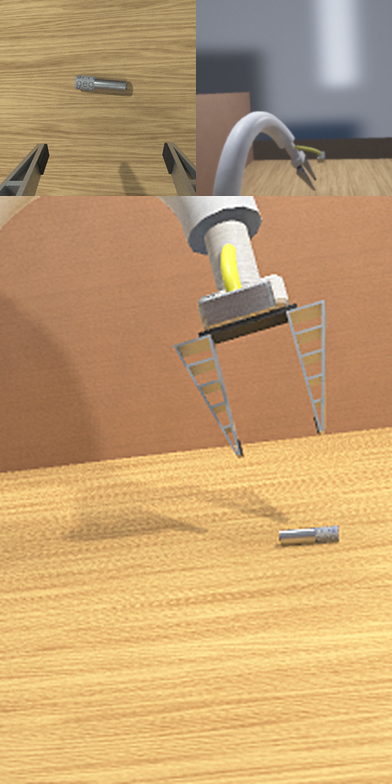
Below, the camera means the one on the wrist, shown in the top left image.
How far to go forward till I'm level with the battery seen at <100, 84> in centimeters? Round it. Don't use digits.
Eight centimetres

